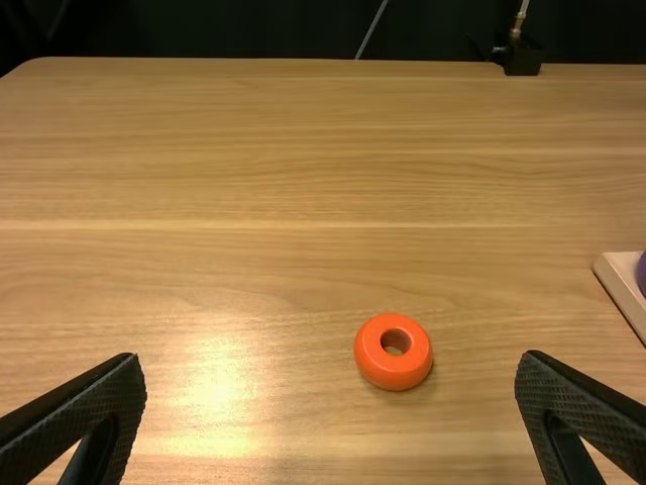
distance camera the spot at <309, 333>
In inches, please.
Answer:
9.4 inches
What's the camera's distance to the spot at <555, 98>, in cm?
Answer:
48.5 centimeters
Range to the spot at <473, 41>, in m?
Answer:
0.578 meters
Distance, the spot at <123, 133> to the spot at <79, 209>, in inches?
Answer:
4.8 inches
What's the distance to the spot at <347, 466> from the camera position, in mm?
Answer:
187 millimeters
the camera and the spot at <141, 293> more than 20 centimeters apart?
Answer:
yes
